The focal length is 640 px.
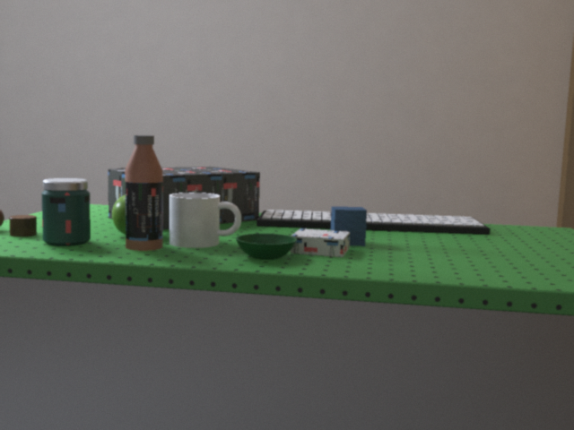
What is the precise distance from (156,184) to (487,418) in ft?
4.958

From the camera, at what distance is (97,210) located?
4.411ft

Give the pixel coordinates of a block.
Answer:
(350, 223)

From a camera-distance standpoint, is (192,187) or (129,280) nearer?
(129,280)

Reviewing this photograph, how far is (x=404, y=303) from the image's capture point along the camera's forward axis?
80.7cm

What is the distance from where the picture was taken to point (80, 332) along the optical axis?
8.863ft

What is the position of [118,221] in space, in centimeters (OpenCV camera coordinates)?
(-27.2, 1.1, 103.0)

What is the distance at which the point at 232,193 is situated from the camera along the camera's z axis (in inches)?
48.27

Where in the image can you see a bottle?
[143, 197]

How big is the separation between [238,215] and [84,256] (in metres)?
0.239

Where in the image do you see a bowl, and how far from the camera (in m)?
(265, 249), 0.885 m

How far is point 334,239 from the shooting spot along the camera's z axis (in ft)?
3.083

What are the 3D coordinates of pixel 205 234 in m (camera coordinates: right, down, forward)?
(-0.126, 0.030, 0.984)

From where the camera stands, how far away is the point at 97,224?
46.19 inches

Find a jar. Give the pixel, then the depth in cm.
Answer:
(65, 211), 95.1 cm

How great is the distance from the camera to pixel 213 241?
0.996m

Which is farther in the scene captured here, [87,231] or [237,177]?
[237,177]

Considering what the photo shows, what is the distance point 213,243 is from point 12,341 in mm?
1920

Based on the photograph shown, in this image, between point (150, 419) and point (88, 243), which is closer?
point (88, 243)

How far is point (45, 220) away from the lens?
3.148 feet

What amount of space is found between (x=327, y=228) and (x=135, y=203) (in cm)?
39.5
